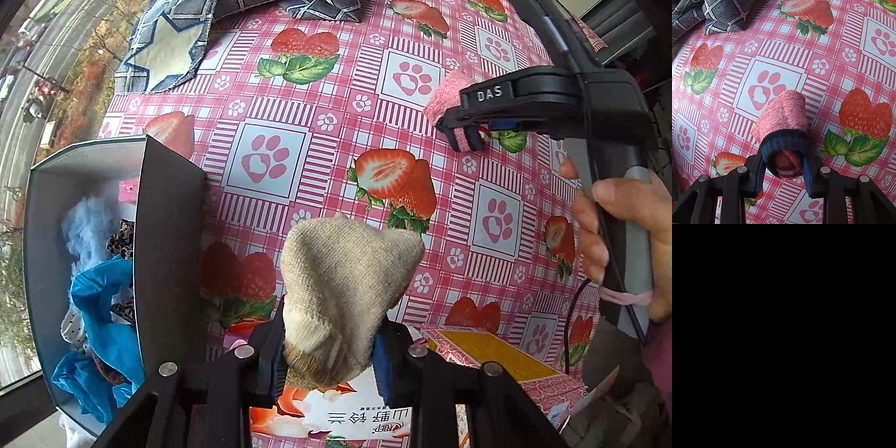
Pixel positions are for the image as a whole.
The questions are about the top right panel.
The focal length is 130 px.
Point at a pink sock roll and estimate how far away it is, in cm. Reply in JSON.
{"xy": [784, 123], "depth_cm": 9.9}
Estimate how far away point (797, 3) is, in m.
0.142
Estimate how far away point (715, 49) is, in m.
0.163
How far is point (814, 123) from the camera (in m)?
0.137
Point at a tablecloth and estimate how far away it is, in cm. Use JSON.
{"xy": [877, 85], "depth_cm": 12.3}
